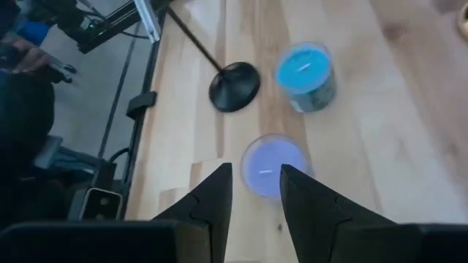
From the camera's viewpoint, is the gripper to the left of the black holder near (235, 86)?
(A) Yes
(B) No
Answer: B
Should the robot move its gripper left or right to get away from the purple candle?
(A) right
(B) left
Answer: B
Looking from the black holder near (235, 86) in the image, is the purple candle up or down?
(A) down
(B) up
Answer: A
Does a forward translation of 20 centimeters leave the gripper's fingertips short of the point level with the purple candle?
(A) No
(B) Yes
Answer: A
